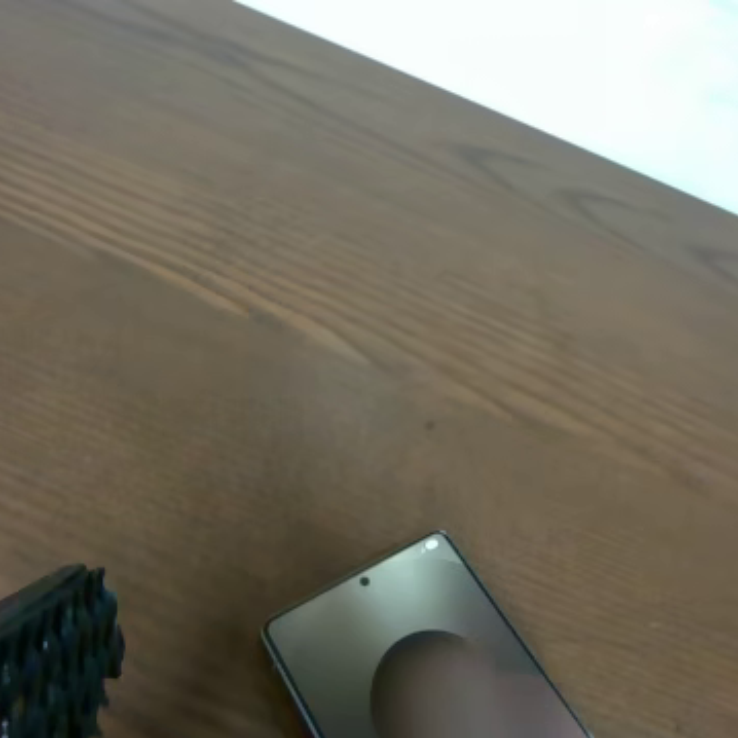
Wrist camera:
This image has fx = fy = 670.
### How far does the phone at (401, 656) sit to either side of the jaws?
left: 1.6 centimeters

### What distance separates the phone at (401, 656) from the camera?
22.3 centimeters

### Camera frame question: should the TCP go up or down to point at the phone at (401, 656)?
down

